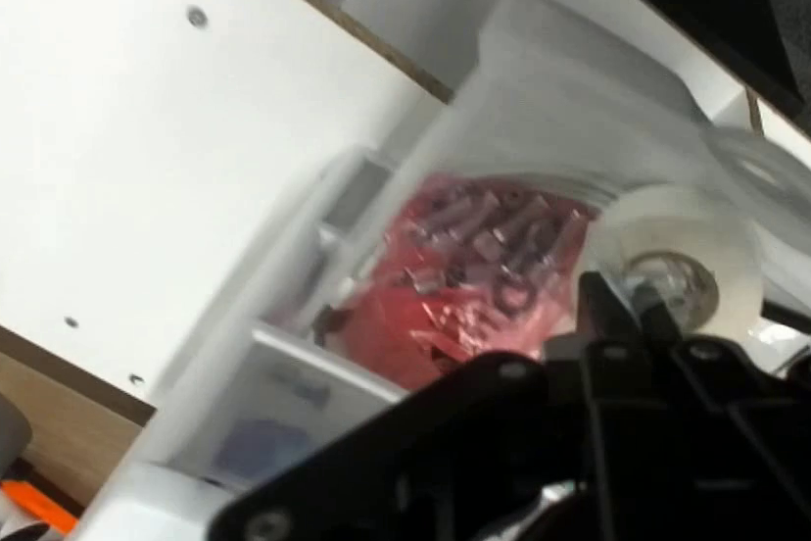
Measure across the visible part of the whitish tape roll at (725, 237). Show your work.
Actual size: about 5.0 cm
Edges: (604, 210), (762, 299)
Size in the image = sqrt((762 - 604)^2 + (299 - 210)^2) = 181 px
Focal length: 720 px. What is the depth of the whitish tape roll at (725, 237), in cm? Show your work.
Depth = focal length * actual size / size in the image = 720 * 5.0 / 181 = 19.9 cm
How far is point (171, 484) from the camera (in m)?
0.175
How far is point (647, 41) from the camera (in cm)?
54.5
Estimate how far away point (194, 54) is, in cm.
28.8
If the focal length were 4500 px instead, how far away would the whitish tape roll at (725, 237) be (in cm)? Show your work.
Depth = focal length * actual size / size in the image = 4500 * 5.0 / 181 = 124.3 cm
